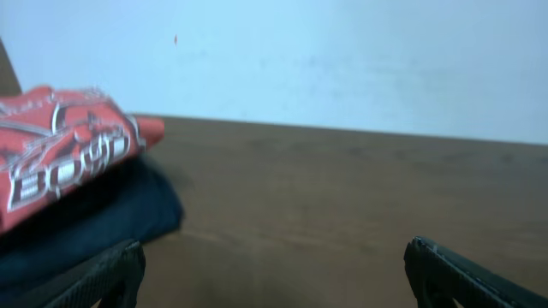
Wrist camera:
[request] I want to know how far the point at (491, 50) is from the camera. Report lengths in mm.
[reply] 550 mm
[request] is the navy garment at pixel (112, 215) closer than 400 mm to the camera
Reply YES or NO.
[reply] YES
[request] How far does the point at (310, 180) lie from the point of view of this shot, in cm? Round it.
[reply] 46 cm
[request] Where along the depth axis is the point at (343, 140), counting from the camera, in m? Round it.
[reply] 0.59 m
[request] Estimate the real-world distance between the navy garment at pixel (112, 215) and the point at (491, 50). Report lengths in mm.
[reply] 710 mm
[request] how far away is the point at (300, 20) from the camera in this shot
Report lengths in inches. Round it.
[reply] 21 in
